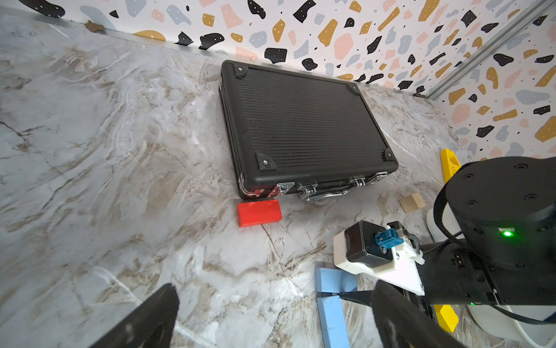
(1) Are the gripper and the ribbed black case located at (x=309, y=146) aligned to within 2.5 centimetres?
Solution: no
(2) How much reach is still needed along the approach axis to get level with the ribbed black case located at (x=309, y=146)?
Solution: 8.7 inches
